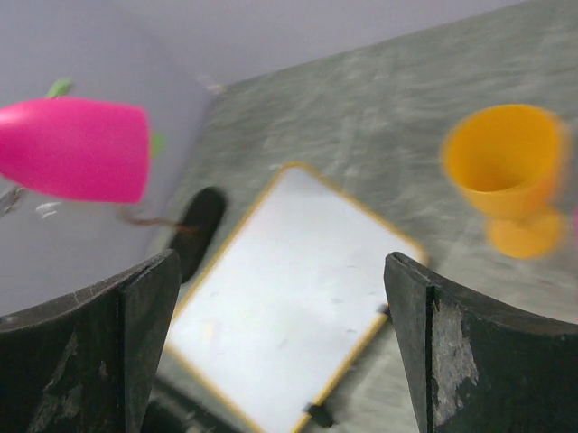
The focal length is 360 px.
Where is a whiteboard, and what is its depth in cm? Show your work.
Position in the image: (272, 325)
Opposite edges: (217, 396), (362, 205)
Span in pixels = sqrt((362 - 217)^2 + (396 - 205)^2) = 240 px
True span ≈ 29.9 cm
Depth = focal length * true span / span in pixels = 360 * 29.9 / 240 = 44.9 cm
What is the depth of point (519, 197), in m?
0.267
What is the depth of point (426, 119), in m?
0.532
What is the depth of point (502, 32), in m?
0.519
